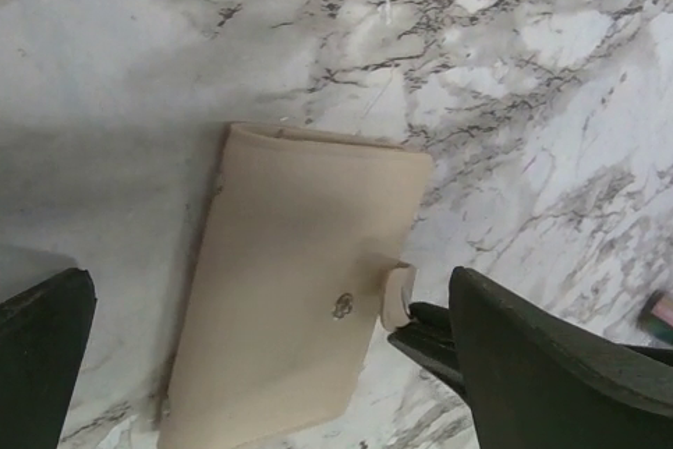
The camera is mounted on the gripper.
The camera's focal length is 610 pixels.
To line the gripper up with the tan card holder at pixel [318, 197], it needs to move 1.4 centimetres to the right.
In the gripper's forward direction, the gap from the tips to the tan card holder at pixel [318, 197] measures 3.2 centimetres.
